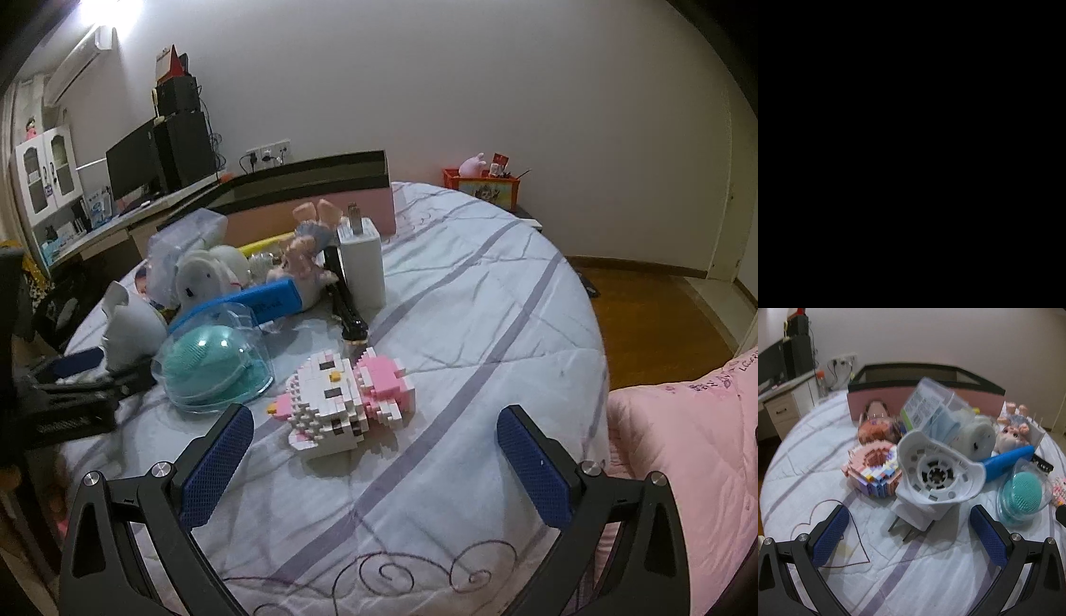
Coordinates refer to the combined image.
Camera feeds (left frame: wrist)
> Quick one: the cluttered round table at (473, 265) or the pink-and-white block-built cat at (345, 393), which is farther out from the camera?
the cluttered round table
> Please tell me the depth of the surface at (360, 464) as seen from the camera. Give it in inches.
roughly 4.0 inches
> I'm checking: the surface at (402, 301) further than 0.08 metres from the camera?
yes
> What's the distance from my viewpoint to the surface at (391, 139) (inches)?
roughly 45.7 inches
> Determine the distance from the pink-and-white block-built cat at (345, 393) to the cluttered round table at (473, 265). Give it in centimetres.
roughly 14.9 centimetres
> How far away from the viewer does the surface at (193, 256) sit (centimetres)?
roughly 17.2 centimetres
